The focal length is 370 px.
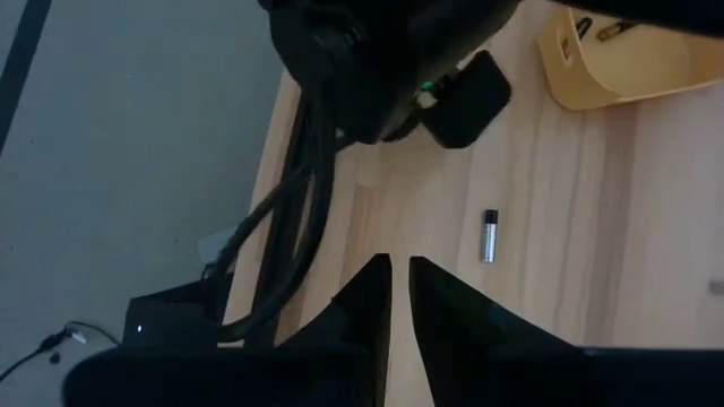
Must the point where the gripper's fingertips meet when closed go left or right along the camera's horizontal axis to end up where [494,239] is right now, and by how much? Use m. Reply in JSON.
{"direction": "right", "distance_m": 0.096}

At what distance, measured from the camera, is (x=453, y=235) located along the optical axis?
11.65 inches

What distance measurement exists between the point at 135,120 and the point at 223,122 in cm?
25.8

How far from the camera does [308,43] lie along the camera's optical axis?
123 millimetres

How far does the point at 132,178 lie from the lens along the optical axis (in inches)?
41.51

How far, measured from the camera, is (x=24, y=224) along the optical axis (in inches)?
40.11

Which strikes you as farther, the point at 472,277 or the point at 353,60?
the point at 472,277

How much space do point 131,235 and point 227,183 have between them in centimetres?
30.6

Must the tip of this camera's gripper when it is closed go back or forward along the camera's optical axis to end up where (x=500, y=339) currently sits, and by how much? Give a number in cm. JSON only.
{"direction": "back", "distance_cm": 5.0}

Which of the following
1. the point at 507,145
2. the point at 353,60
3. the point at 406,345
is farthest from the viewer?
the point at 507,145

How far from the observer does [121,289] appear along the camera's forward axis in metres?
1.018

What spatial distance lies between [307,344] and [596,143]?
13.36 inches

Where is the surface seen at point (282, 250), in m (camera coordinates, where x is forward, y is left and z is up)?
(0.270, 0.061, -0.032)

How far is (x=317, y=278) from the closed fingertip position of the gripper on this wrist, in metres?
0.185

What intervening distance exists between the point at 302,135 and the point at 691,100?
0.345m

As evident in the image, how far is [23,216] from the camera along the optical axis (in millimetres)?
1021

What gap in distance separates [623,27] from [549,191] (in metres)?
0.168

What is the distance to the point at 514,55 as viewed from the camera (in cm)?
31.8

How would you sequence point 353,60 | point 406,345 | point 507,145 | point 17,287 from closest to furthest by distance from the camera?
1. point 353,60
2. point 406,345
3. point 507,145
4. point 17,287

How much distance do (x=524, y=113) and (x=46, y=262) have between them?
4.138 ft

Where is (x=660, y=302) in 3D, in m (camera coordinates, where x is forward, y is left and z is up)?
(0.301, -0.246, -0.079)

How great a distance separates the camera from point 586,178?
0.309 metres

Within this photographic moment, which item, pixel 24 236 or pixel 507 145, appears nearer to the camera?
pixel 507 145

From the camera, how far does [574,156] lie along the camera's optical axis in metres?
0.311

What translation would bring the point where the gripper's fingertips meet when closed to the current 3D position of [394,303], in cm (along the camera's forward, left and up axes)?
(17.7, -1.3, -5.6)

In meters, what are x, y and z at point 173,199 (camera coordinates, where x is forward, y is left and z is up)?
(1.056, 0.553, 0.022)

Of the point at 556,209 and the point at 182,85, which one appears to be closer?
the point at 556,209
